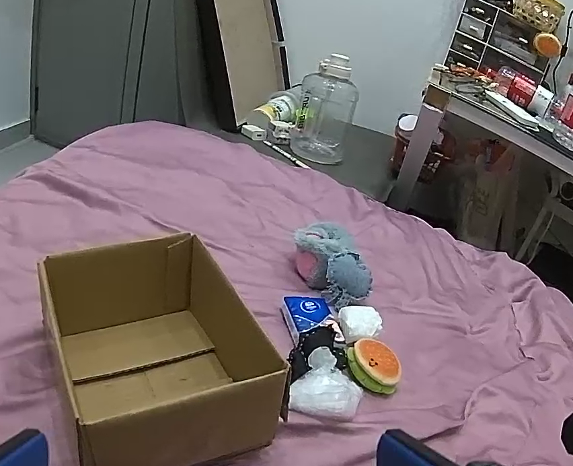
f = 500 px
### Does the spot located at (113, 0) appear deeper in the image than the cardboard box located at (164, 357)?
yep

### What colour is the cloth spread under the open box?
Pinkish purple

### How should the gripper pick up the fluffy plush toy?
Squeeze its soft body gently and lift.

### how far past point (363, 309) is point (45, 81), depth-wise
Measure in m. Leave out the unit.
1.134

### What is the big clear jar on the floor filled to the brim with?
It isn't full; it looks mostly empty.

